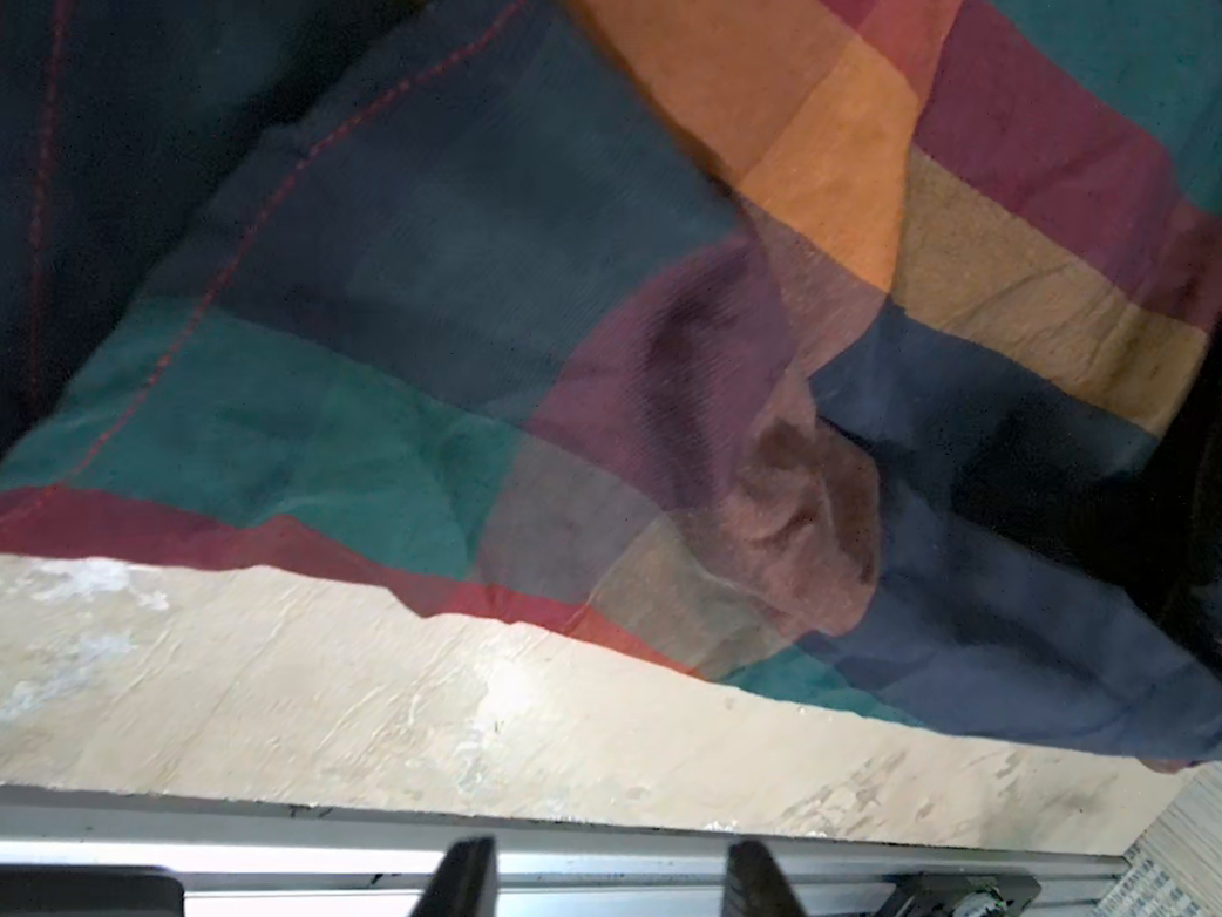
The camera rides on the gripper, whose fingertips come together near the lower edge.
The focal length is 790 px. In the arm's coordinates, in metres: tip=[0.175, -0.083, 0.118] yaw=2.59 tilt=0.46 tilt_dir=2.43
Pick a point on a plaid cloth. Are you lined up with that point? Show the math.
Plaid cloth: pixel (820, 228)
Where the gripper would land: (414, 506)
Gap right in the picture ≈ 0.099 m
Gap up in the picture ≈ 0.039 m
Picture right, in the arm's axes = (cos(yaw), sin(yaw)) = (cos(2.59), sin(2.59)) = (-0.852, 0.524)
Picture up, in the arm's axes = (-sin(yaw), cos(yaw)) = (-0.524, -0.852)
Move = gap right × picture right + gap up × picture up = 0.099 × (-0.852, 0.524) + 0.039 × (-0.524, -0.852) = (-0.105, 0.019) m
New position = tip + move = (0.175, -0.083) + (-0.105, 0.019) = (0.070, -0.064) m
Distance to move = √((-0.105)² + 0.019²) = 0.107 m
Lined up (within 0.02 m)? 0.107 ≥ 0.02, so no
